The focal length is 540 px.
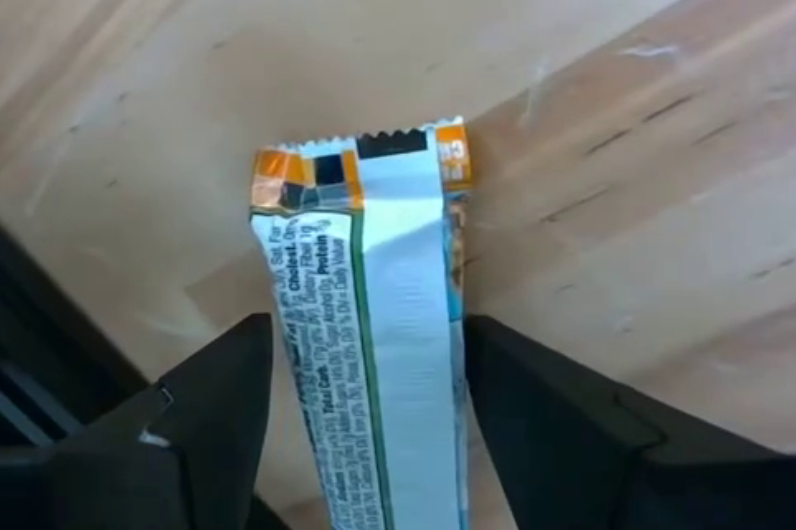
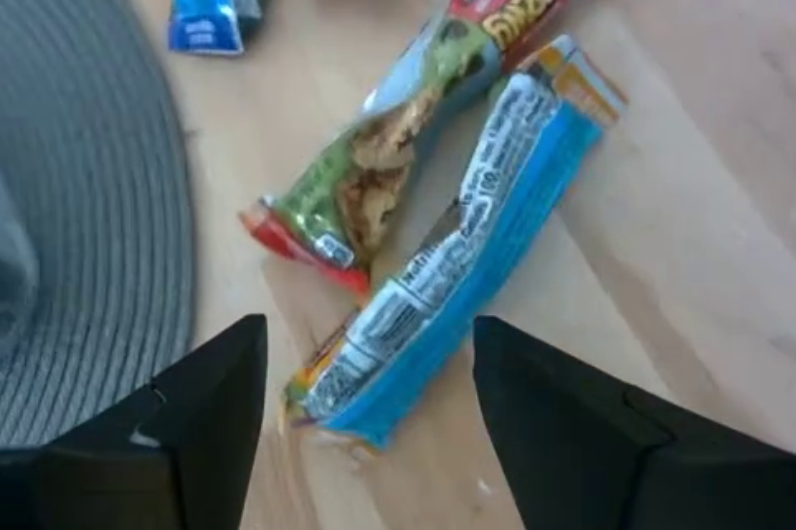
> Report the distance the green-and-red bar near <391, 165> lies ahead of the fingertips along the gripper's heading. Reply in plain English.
Approximately 0.045 meters.
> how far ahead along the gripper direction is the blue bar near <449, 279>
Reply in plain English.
0.029 meters.
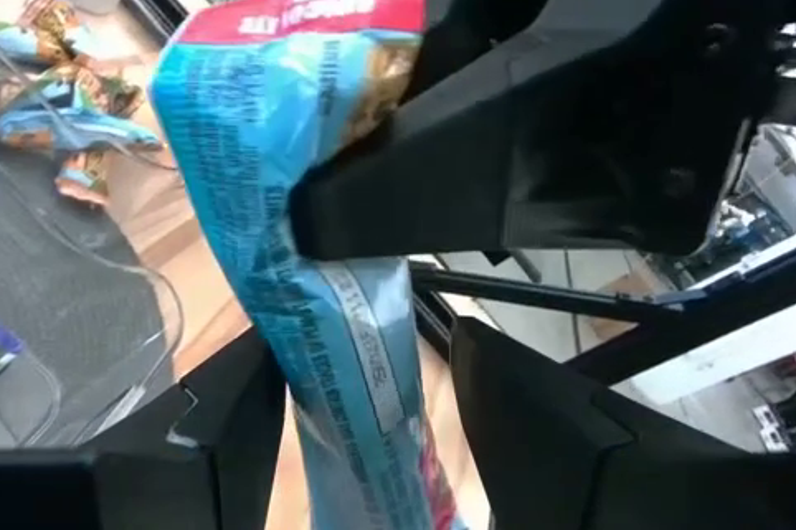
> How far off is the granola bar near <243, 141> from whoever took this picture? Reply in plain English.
0.066 meters, roughly.
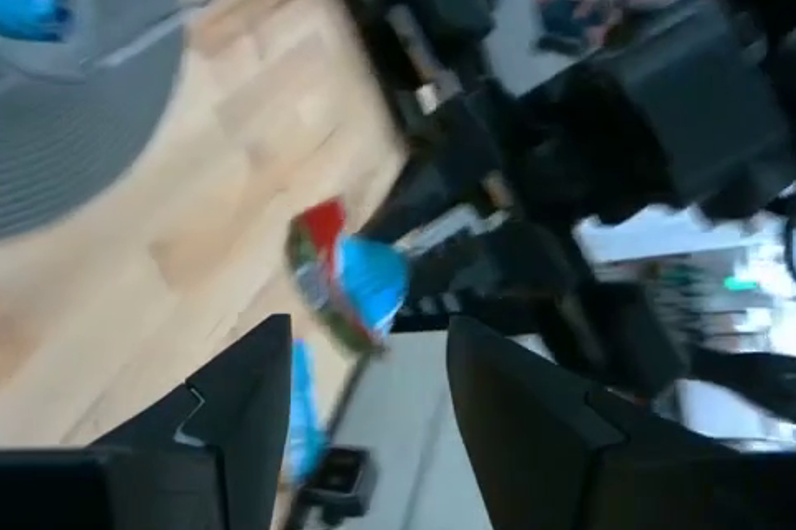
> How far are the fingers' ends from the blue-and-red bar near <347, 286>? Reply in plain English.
approx 0.049 meters
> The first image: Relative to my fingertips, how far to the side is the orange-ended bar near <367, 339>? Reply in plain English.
Close to 0.002 meters left.
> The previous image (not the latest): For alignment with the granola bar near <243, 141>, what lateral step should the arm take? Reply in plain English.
Approximately 0.020 meters left.
